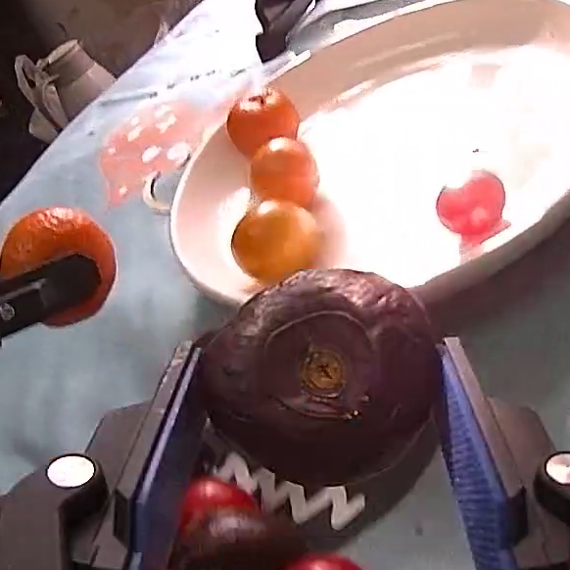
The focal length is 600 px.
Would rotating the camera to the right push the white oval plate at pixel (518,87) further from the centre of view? No
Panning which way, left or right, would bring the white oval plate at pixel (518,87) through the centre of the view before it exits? Right
